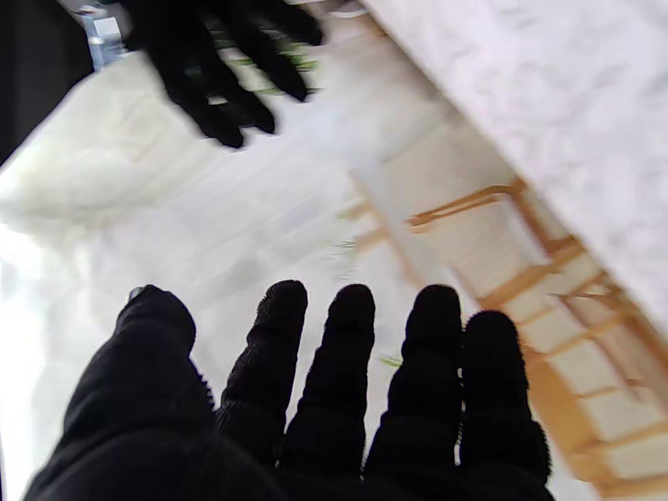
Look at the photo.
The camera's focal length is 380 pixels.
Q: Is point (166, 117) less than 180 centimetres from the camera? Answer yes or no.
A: Yes
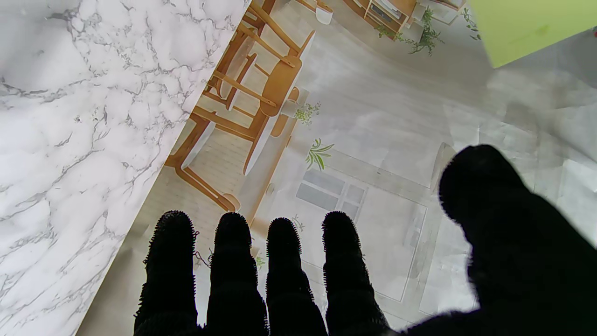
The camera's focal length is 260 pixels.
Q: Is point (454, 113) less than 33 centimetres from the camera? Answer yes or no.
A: No
